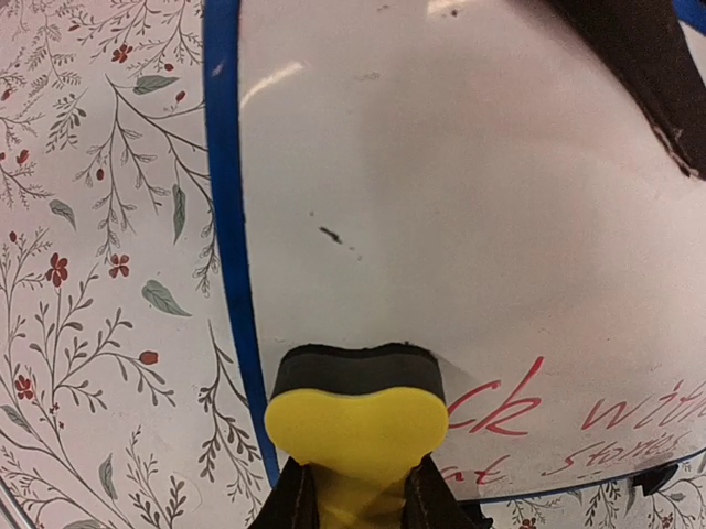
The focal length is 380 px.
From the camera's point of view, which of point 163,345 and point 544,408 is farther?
point 163,345

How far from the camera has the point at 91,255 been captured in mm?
181

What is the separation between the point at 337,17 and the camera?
44 mm

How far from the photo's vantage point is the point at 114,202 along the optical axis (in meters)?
0.189

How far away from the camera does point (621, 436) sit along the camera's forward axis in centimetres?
12.5

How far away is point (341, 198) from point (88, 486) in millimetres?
223

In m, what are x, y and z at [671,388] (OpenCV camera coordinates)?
(0.122, 0.048, 0.104)

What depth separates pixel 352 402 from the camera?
71mm

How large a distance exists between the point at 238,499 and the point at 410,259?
0.172 metres

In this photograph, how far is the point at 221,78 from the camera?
4.9 centimetres

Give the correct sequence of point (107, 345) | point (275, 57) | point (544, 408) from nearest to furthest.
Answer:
point (275, 57) < point (544, 408) < point (107, 345)

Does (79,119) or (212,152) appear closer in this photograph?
(212,152)

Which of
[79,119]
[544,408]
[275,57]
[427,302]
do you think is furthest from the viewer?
[79,119]

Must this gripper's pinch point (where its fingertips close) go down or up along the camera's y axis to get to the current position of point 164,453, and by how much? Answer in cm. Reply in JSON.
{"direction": "down", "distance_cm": 4.8}

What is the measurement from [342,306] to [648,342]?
90 mm

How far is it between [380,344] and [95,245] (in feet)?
0.615

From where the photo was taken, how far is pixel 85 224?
0.184m

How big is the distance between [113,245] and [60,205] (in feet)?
0.175

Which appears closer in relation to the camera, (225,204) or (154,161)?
(225,204)

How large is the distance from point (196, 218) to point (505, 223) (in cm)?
17.4

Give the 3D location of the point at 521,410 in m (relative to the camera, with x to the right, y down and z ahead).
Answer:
(0.051, 0.045, 0.103)

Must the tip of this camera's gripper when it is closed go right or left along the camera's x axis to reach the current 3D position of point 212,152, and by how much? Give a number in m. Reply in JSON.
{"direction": "left", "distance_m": 0.025}

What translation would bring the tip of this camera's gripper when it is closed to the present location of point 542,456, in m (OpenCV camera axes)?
(0.075, 0.027, 0.034)

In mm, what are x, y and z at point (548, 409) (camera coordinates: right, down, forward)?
(62, 47, 103)

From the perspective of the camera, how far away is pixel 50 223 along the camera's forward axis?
0.180m

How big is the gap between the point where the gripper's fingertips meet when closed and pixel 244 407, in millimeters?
103

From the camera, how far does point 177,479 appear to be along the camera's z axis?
16.1 cm
